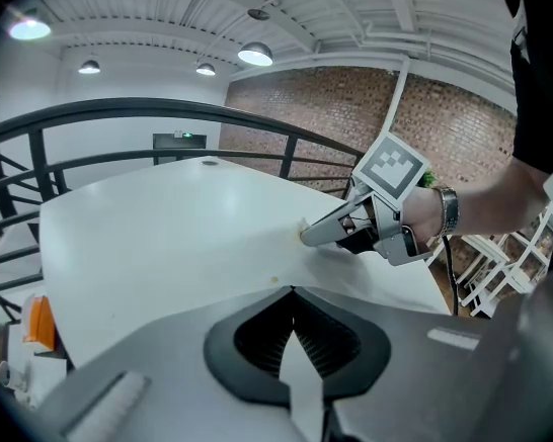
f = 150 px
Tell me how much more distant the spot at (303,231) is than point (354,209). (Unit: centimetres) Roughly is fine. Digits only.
7

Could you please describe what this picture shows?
A wide-angle view from a gripper shows a person's arm, with a watch or bracelet on the wrist, holding another gripper-like device over a pale table, with a dark railing and a brick wall behind it.

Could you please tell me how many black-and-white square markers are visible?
There is one black-and-white square marker visible.

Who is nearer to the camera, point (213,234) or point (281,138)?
point (213,234)

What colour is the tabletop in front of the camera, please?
White.

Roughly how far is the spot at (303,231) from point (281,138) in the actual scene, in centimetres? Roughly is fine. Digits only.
357

